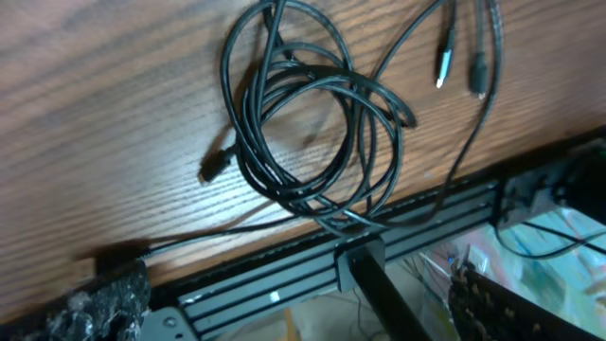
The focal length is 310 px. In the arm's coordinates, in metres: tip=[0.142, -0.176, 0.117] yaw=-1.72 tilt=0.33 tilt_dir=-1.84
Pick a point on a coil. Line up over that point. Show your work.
Coil: at (313, 123)
Spot straight below the gripper: (246, 149)
Error right in the image ≈ 0.054 m
Error up in the image ≈ 0.000 m
Image right, in the arm's axes = (cos(yaw), sin(yaw)) = (cos(-1.72), sin(-1.72)) = (-0.149, -0.989)
Image up, in the arm's axes = (-sin(yaw), cos(yaw)) = (0.989, -0.149)
Move = error right × image right + error up × image up = 0.054 × (-0.149, -0.989) + 0.000 × (0.989, -0.149) = (-0.008, -0.053) m
Target = tip + move = (0.142, -0.176) + (-0.008, -0.053) = (0.134, -0.229) m
Distance to move = √((-0.008)² + (-0.053)²) = 0.054 m
Lined up before moving (within 0.02 m)? 0.054 ≥ 0.02, so no
